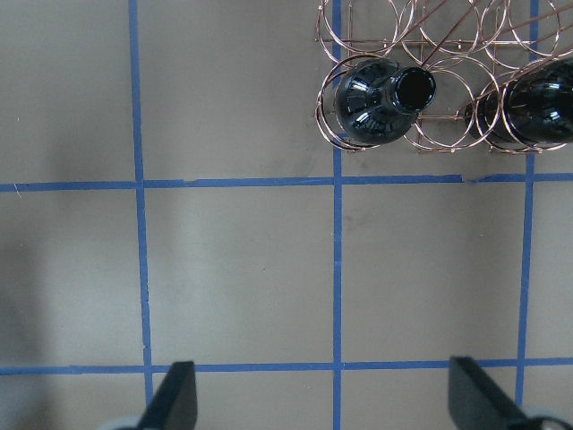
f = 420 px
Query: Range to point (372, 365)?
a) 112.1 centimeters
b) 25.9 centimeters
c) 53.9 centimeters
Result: c) 53.9 centimeters
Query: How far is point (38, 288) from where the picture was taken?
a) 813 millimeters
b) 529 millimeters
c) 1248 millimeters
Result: b) 529 millimeters
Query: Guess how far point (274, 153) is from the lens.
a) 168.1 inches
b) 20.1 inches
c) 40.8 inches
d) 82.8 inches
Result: b) 20.1 inches
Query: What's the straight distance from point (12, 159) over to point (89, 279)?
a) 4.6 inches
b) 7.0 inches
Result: b) 7.0 inches
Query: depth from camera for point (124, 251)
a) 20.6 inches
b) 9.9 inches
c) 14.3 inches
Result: a) 20.6 inches
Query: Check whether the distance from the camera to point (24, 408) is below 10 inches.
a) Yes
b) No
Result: b) No
